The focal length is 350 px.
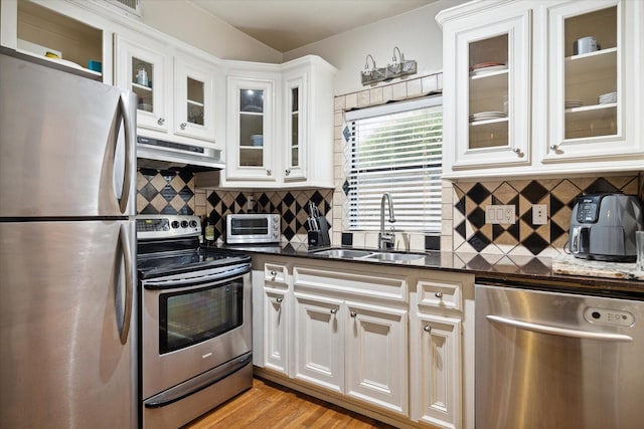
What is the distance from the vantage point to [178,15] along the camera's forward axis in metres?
2.48

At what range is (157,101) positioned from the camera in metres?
2.16

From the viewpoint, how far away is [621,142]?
1558 mm

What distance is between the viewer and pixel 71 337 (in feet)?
4.62

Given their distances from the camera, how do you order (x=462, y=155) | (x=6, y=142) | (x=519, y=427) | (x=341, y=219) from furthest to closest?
(x=341, y=219) → (x=462, y=155) → (x=519, y=427) → (x=6, y=142)

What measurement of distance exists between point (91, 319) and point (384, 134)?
7.02ft

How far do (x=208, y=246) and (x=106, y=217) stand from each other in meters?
1.16

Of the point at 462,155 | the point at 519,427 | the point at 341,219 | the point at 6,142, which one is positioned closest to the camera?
the point at 6,142

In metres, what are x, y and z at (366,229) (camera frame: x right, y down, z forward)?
(0.35, 0.12, 2.71)

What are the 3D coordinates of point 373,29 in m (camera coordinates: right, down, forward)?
(0.39, -1.40, 2.66)

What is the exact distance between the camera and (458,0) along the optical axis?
232 centimetres

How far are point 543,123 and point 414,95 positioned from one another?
949mm

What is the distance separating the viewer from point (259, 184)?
2.72 metres

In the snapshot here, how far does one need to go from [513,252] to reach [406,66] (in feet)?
4.70

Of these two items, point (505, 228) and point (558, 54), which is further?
point (505, 228)

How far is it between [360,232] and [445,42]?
1.38 meters

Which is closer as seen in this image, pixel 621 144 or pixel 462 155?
pixel 621 144

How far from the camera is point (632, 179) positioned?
1.79 meters

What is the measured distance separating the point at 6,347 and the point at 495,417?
6.42 ft

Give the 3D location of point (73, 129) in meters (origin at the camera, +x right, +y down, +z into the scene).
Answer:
(-1.00, -0.34, 1.41)

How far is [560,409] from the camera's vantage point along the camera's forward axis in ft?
4.58

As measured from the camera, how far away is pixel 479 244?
2.20m

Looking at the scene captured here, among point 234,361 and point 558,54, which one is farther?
point 234,361
